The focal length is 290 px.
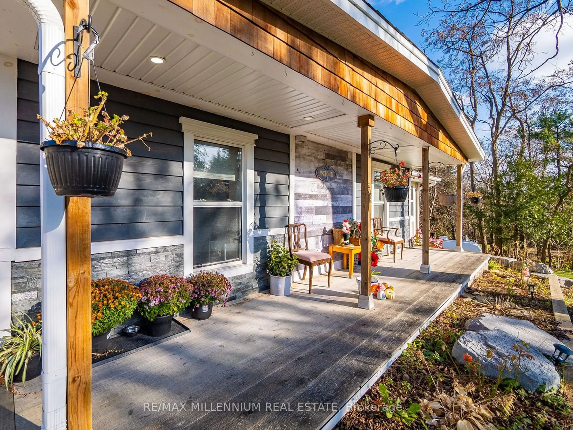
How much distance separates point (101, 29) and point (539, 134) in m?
11.6

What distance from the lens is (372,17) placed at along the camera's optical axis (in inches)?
97.0

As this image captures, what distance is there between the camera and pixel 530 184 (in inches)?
292

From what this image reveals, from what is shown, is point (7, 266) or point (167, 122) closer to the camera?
point (7, 266)

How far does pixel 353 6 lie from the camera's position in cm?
226

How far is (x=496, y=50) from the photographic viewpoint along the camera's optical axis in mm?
7162

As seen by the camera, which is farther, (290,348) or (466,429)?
(290,348)

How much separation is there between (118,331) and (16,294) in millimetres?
822

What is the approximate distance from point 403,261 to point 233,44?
18.1 ft

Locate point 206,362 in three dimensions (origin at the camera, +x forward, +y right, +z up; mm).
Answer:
(2131, -608, -1112)

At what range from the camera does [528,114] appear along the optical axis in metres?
10.2

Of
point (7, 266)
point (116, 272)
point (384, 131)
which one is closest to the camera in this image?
point (7, 266)

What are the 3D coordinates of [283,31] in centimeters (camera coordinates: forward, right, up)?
(195, -2, 125)

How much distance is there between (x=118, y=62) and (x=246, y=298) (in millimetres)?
2760

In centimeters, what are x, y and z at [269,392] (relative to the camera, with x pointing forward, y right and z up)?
(181, -11, -113)

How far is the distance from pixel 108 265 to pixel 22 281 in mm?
578

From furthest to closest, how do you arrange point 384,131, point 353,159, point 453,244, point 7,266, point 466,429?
point 453,244 > point 353,159 > point 384,131 > point 7,266 > point 466,429

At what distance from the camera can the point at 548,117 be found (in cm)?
937

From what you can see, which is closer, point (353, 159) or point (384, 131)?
point (384, 131)

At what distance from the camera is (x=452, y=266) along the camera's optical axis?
559 cm

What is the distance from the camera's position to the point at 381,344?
249 cm

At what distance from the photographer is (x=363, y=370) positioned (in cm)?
209

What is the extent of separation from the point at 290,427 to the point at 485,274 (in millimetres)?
5681
